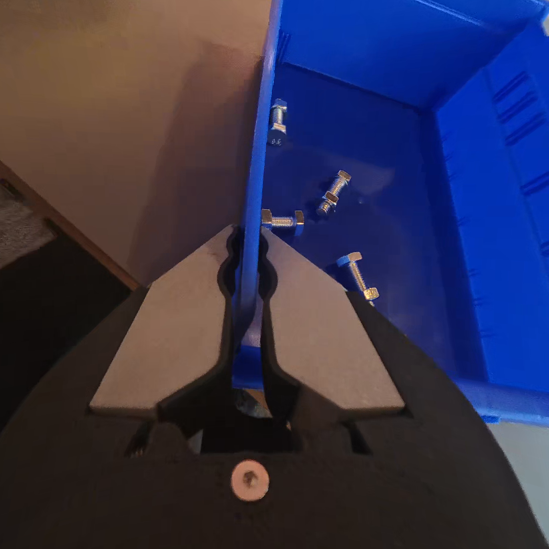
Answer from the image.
How do the spot at pixel <429, 161> and the brown table @ <51, 33> compare, which is closer to the camera? Answer in JSON. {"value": "brown table @ <51, 33>"}
How do the spot at pixel <164, 480> and the spot at pixel <226, 46> compare, which is closer to the camera? Answer in JSON. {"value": "spot at pixel <164, 480>"}
Measure the brown table @ <51, 33> to the blue bin @ <513, 191>, straight line. In millimeters, please. Answer in JSON. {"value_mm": 356}
depth from camera for the blue bin @ <513, 191>
In millimeters, please. Answer in JSON. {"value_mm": 242}
depth of the spot at pixel <472, 1>
In millimeters, please. Answer in JSON. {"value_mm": 246}
So how far away from us is the spot at pixel <482, 206> in this picture? In millimeters, please. Answer in JSON. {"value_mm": 260}
